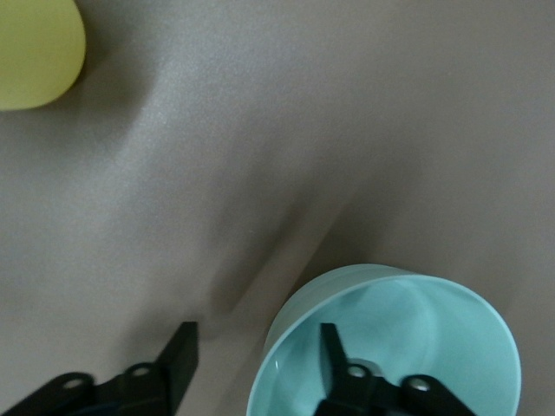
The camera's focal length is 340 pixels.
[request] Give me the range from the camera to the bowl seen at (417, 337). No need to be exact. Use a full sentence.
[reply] The depth of the bowl seen at (417, 337) is 183 mm.
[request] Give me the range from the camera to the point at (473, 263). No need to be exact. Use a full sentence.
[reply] The depth of the point at (473, 263) is 180 mm.
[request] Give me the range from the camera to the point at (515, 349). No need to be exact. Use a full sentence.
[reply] The depth of the point at (515, 349) is 139 mm.
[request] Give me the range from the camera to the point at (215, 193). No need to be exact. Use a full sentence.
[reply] The depth of the point at (215, 193) is 154 mm.
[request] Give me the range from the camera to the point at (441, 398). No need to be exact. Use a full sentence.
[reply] The depth of the point at (441, 398) is 99 mm.
